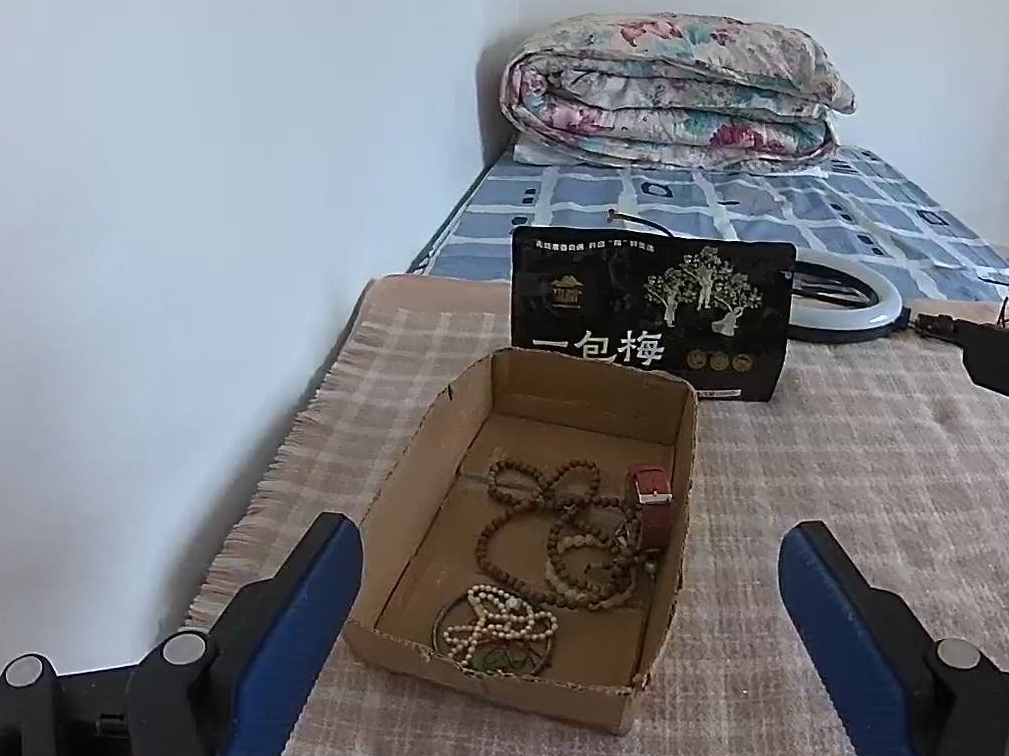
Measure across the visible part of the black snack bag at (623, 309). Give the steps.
Physical span ≈ 23.0 cm
Edge pixels: (512, 300), (787, 323)
Span in the image = √((787 − 512)² + (323 − 300)²) = 276 px
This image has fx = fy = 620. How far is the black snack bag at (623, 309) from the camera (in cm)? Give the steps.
Depth = focal length × physical span ÷ span in the image = 620 × 23.0 ÷ 276 = 51.7 cm
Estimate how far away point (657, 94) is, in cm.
115.7
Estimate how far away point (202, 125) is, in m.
0.35
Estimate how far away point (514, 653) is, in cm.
31.4
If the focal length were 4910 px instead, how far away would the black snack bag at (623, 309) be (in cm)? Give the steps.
Depth = focal length × physical span ÷ span in the image = 4910 × 23.0 ÷ 276 = 409.2 cm
